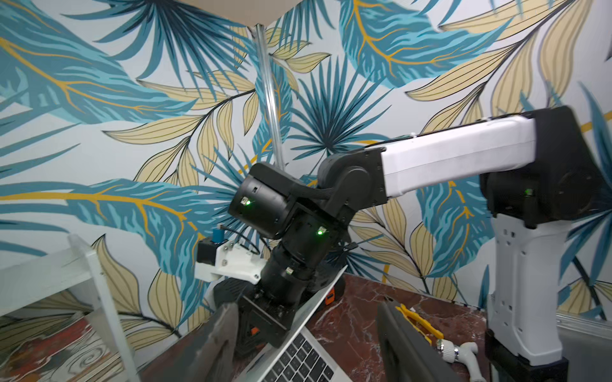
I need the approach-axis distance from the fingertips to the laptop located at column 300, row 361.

16.4cm

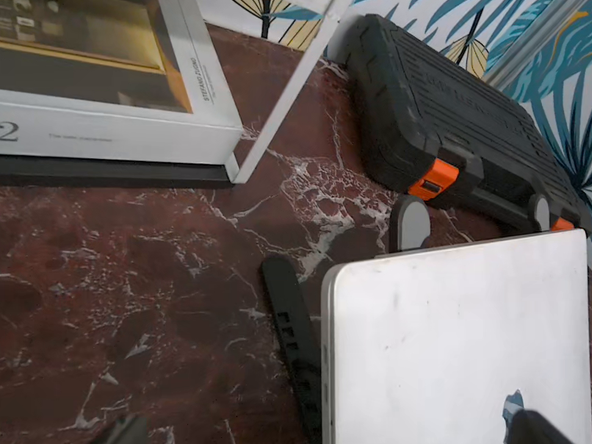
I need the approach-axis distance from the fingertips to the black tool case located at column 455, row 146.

37.8cm

